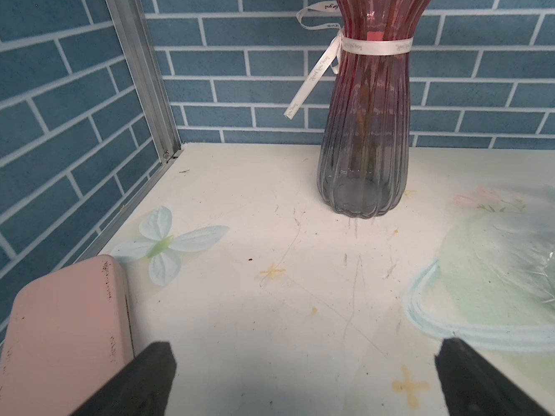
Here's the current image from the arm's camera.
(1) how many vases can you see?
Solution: just one
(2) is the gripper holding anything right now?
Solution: no, nothing
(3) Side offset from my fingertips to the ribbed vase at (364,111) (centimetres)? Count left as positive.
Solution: -5.6
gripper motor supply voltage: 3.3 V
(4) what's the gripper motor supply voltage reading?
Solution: 3.3 V
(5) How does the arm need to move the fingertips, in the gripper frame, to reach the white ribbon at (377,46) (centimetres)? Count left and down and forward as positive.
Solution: [-6.0, -7.8, +19.3]
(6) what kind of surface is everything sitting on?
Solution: a white surface with painted designs
